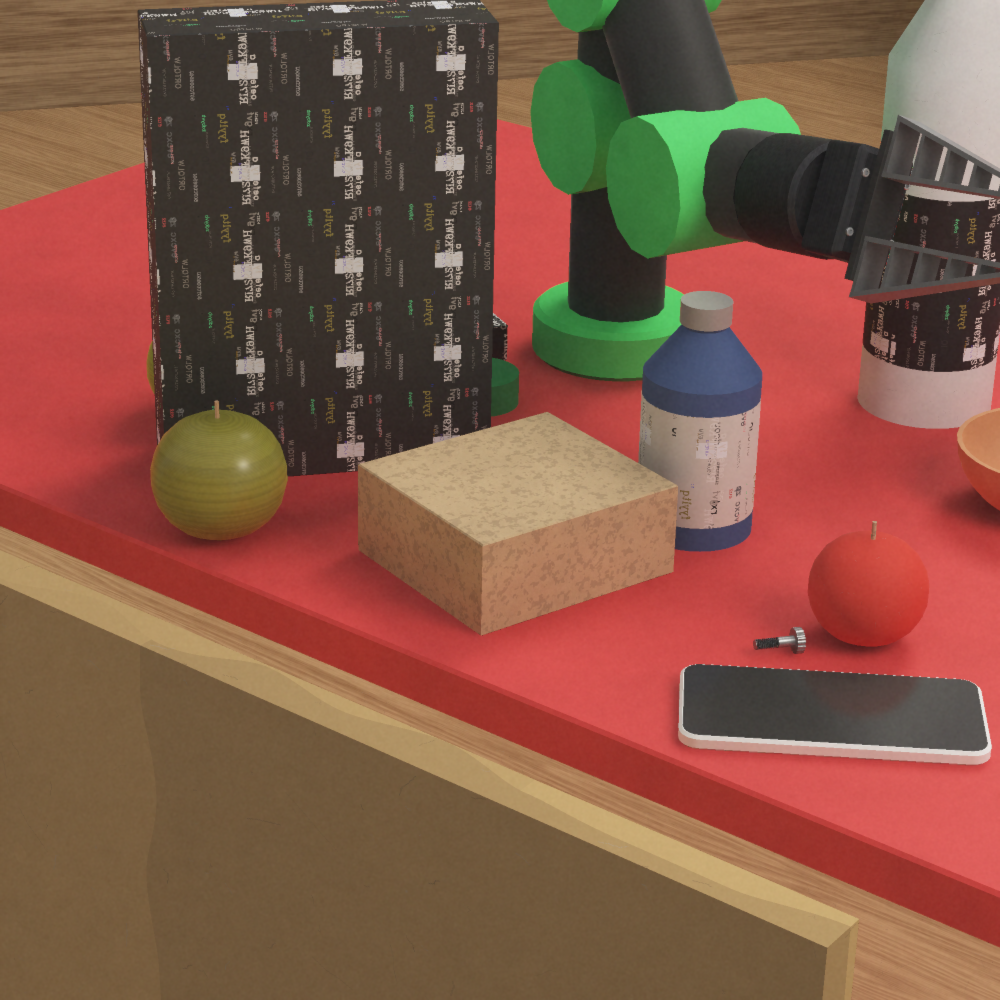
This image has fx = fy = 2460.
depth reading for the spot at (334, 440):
1.51 m.
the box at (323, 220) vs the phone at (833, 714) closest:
The phone.
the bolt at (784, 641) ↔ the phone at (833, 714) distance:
0.08 m.
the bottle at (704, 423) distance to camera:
1.40 m.
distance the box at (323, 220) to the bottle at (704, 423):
0.26 m.
